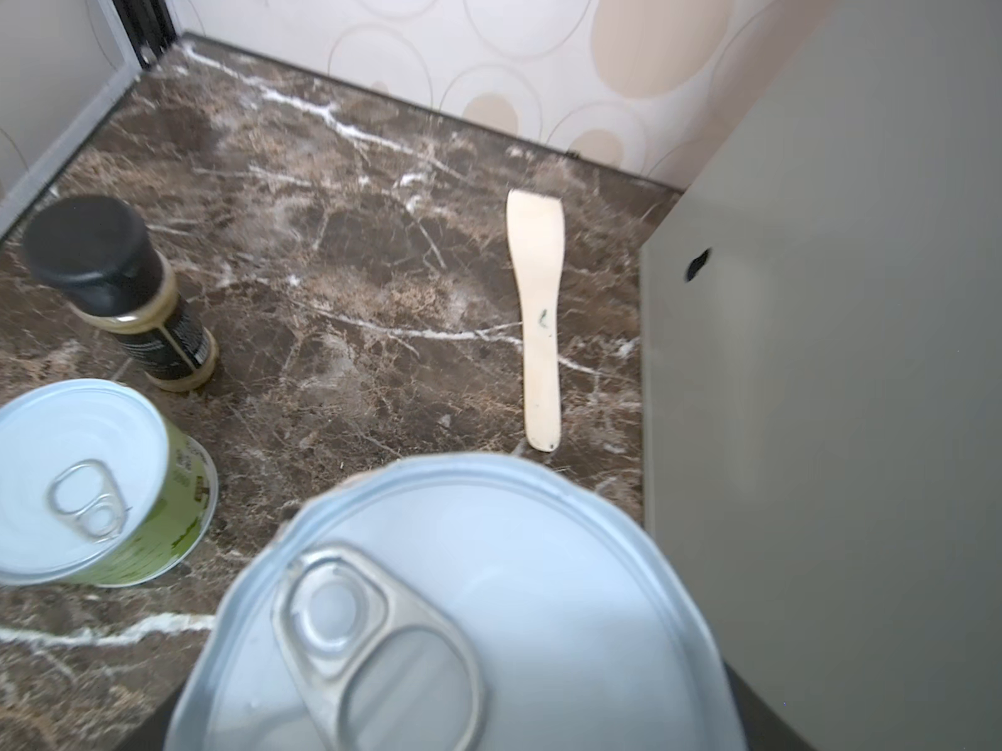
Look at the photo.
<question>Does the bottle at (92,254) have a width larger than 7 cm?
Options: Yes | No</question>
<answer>No</answer>
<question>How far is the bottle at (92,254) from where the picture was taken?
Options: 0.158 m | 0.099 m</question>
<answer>0.158 m</answer>
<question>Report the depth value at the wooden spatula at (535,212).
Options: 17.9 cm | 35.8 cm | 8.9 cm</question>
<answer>35.8 cm</answer>
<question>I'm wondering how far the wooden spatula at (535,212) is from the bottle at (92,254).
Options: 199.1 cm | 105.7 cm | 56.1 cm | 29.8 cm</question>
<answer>29.8 cm</answer>
